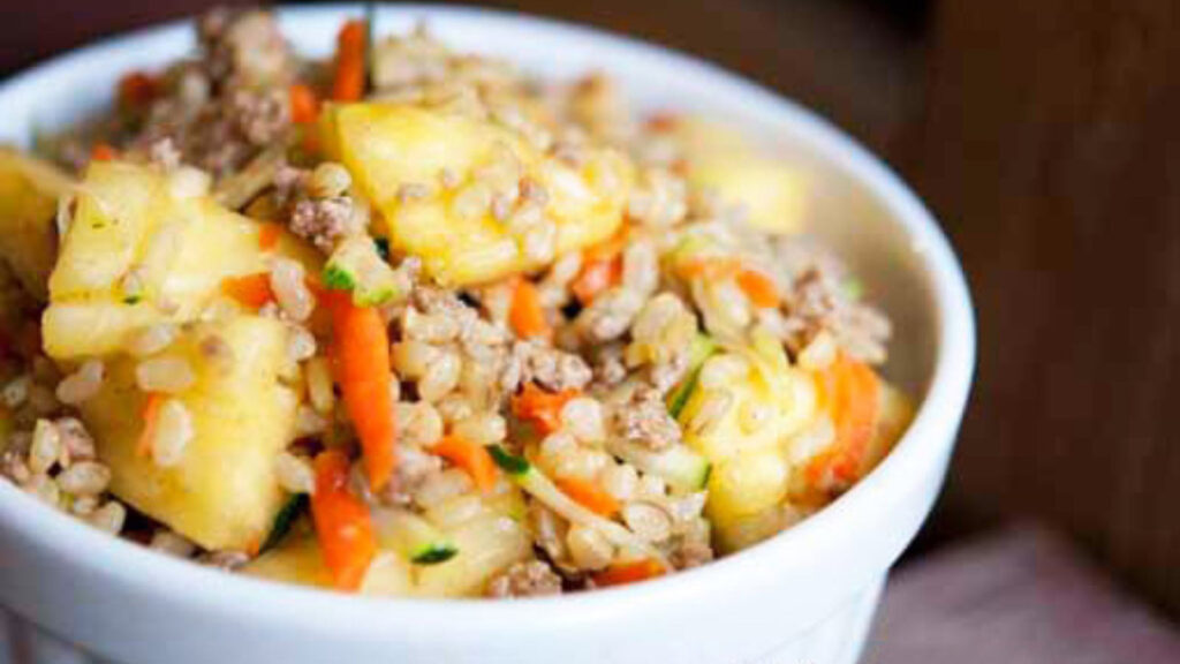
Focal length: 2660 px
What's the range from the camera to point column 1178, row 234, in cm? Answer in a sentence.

As far as I can tell, point column 1178, row 234 is 33.0cm from the camera.

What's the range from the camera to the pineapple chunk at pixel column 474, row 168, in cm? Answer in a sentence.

As far as I can tell, the pineapple chunk at pixel column 474, row 168 is 26.6cm from the camera.

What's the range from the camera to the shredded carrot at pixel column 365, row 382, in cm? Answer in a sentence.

As far as I can tell, the shredded carrot at pixel column 365, row 382 is 24.8cm from the camera.

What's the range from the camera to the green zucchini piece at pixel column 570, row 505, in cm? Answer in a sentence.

As far as I can tell, the green zucchini piece at pixel column 570, row 505 is 25.2cm from the camera.

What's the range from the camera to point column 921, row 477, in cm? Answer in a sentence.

As far as I can tell, point column 921, row 477 is 26.7cm from the camera.

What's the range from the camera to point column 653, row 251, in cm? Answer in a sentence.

As far as I can tell, point column 653, row 251 is 27.9cm from the camera.

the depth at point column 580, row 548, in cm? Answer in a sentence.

Point column 580, row 548 is at a depth of 25.1cm.

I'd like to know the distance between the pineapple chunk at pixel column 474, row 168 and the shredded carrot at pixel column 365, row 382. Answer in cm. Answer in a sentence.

The Euclidean distance from the pineapple chunk at pixel column 474, row 168 to the shredded carrot at pixel column 365, row 382 measures 2.9cm.

